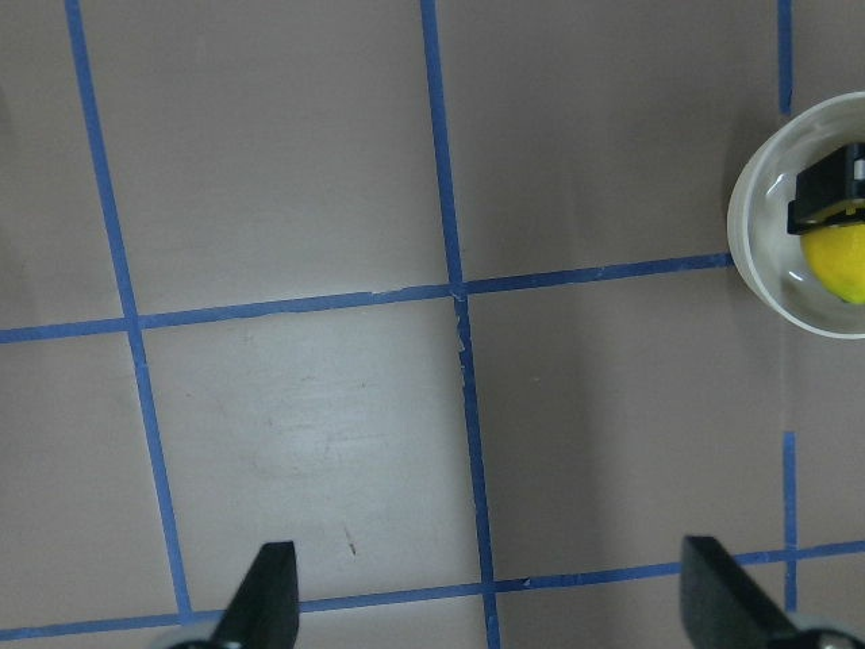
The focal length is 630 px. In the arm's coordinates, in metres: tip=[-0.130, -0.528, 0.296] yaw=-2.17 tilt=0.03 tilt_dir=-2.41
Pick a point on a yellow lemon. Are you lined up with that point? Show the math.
Yellow lemon: at (833, 250)
Spot straight below the gripper: (445, 355)
Offset right in the image ~ 0.242 m
Offset up in the image ~ 0.071 m
Image right, in the arm's axes = (cos(yaw), sin(yaw)) = (cos(-2.17), sin(-2.17)) = (-0.564, -0.826)
Image up, in the arm's axes = (-sin(yaw), cos(yaw)) = (0.826, -0.564)
Move = offset right * image right + offset up * image up = 0.242 * (-0.564, -0.826) + 0.071 * (0.826, -0.564) = (-0.078, -0.240) m
Goal = tip + move = (-0.130, -0.528) + (-0.078, -0.240) = (-0.208, -0.768) m
Distance to move = sqrt((-0.078)**2 + (-0.240)**2) = 0.252 m
Lined up (within 0.02 m)? 0.252 >= 0.02, so no
